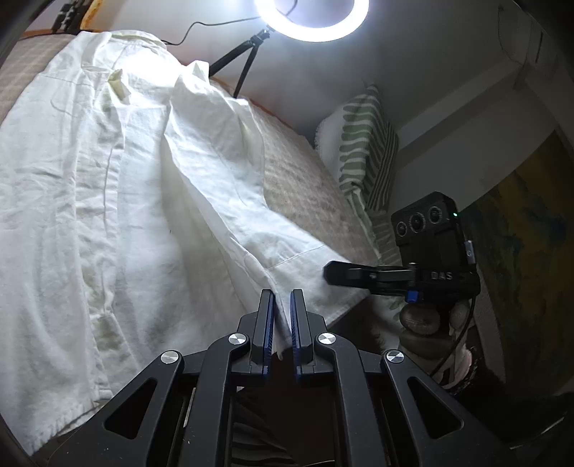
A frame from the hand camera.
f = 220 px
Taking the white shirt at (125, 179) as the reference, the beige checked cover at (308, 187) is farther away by 36.5 cm.
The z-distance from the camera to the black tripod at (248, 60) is 42.2 cm.
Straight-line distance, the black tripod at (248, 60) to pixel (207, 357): 61.6 cm.
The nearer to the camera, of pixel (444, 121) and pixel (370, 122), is pixel (370, 122).
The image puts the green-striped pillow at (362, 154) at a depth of 79.3 cm.
